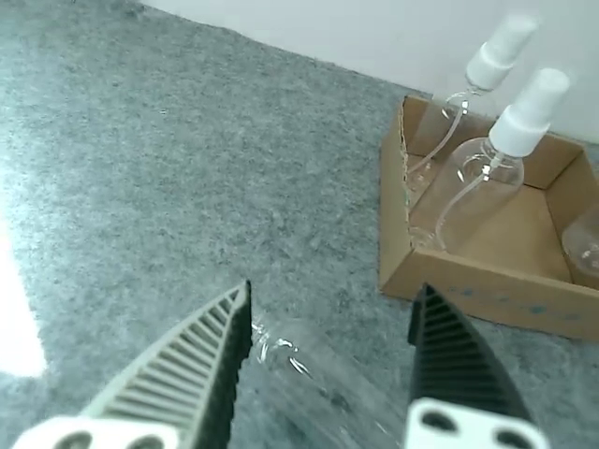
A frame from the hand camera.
Prompt: How far from the camera would you say the spot at pixel (x=526, y=247) is? [millimetres]
Response: About 390 millimetres

Prompt: Distance from camera: which is greater, the spot at pixel (x=450, y=115) or the spot at pixel (x=17, y=403)?
Response: The spot at pixel (x=450, y=115)

Prompt: What depth would a depth sensor at the camera report for the spot at pixel (x=177, y=82)? [millimetres]
Response: About 417 millimetres

Prompt: What's the depth of the spot at pixel (x=16, y=333) in this frame? [millimetres]
Response: About 248 millimetres

Prompt: Any idea how far the spot at pixel (x=17, y=403) is from the spot at pixel (x=478, y=427)? [millimetres]
Response: About 242 millimetres

Prompt: So how much further back is the spot at pixel (x=305, y=333) than the spot at pixel (x=478, y=427), then? [millimetres]
Response: About 210 millimetres

